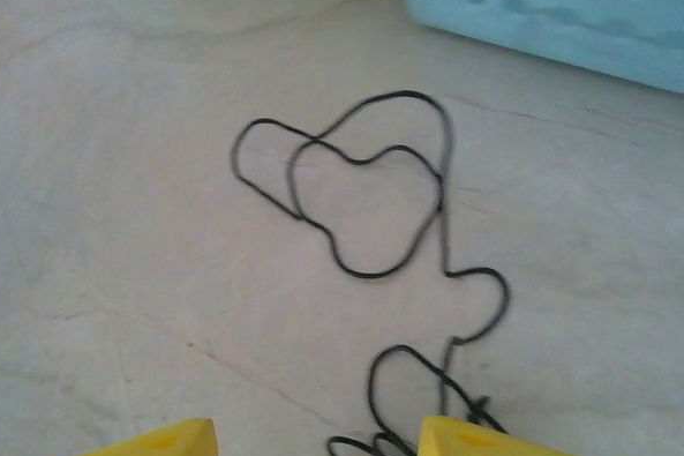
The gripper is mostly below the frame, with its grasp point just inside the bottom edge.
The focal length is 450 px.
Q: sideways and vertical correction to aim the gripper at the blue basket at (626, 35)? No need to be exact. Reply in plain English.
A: 8 cm to the right and 8 cm up, then it's aligned.
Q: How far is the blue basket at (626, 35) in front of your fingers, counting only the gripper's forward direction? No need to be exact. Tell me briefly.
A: Close to 7 cm.
